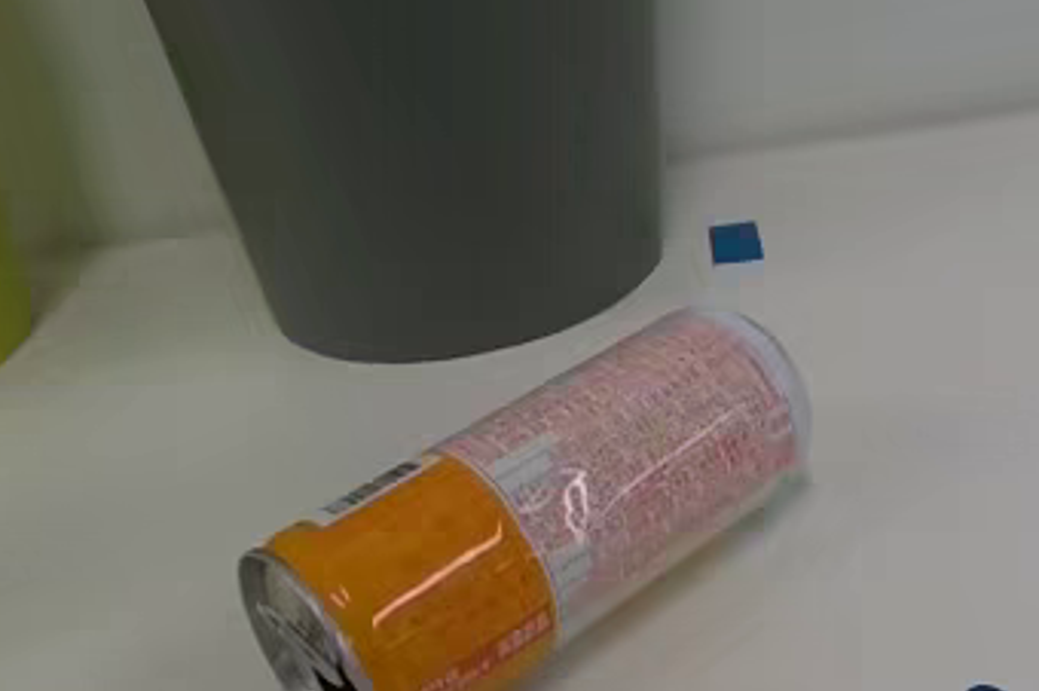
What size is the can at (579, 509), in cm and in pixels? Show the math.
Physical span: about 13.8 cm
Edges: (283, 681), (798, 383)
Span in the image = sqrt((798 - 283)^2 + (681 - 383)^2) = 595 px
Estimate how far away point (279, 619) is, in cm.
24.7
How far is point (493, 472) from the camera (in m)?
0.25
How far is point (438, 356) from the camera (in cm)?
41.5
